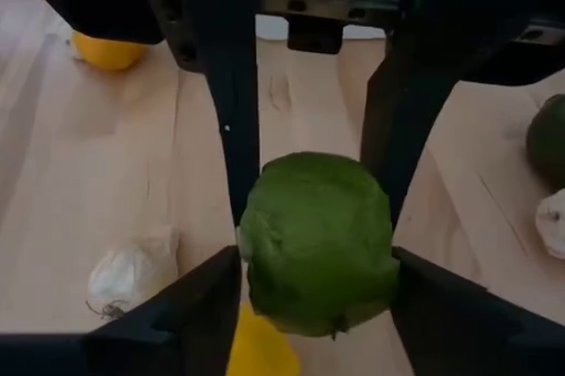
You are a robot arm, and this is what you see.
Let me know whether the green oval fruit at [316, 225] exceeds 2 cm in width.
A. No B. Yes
B.
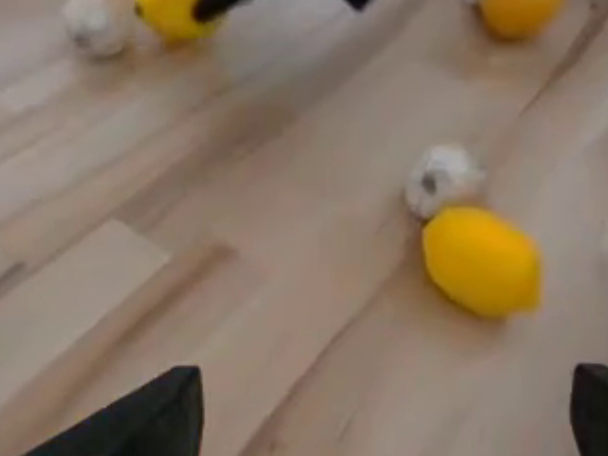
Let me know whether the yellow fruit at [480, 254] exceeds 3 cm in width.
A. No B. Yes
B.
